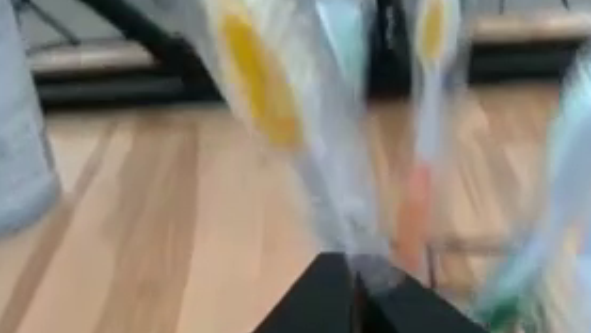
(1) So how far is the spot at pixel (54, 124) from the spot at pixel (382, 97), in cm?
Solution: approximately 29.1 centimetres
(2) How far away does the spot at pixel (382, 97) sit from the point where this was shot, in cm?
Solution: approximately 60.8 centimetres
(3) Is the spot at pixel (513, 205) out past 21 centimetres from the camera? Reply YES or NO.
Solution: YES
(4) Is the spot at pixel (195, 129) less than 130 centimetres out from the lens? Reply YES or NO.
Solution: YES
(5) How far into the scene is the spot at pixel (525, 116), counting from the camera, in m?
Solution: approximately 0.560 metres
